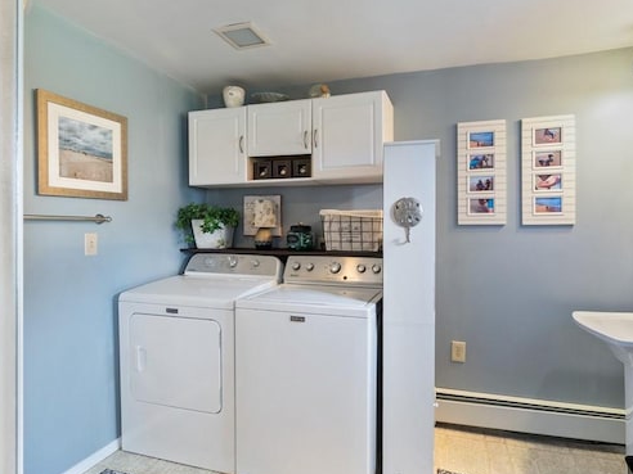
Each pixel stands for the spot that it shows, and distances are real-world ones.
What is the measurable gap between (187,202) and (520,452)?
2685 mm

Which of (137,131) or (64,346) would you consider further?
(137,131)

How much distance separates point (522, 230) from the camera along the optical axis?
6.84ft

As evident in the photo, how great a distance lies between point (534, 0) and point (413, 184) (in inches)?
39.5

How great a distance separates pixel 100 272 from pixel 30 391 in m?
0.60

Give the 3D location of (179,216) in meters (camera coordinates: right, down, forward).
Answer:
(-0.94, -0.15, 2.59)

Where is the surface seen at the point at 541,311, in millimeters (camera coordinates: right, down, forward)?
(1386, 459, 2059)

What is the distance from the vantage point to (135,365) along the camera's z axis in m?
2.10

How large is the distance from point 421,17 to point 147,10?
132 cm

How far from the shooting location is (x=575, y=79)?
76.7 inches

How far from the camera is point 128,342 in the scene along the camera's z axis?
83.3 inches

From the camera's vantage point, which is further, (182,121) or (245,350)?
(182,121)

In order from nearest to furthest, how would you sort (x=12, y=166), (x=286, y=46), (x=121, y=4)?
(x=12, y=166)
(x=121, y=4)
(x=286, y=46)

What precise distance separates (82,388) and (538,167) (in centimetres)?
282

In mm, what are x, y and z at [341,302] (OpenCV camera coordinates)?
(130, 313, 1706)

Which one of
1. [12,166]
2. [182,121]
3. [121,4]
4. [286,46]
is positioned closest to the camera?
[12,166]

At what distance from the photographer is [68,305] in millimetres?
1935

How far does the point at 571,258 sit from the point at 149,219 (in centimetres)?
263

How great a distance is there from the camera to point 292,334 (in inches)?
67.6

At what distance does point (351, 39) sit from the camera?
1926 millimetres

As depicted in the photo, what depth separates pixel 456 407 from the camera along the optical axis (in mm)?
2206

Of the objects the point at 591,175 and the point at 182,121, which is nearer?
the point at 591,175

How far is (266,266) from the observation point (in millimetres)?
2392
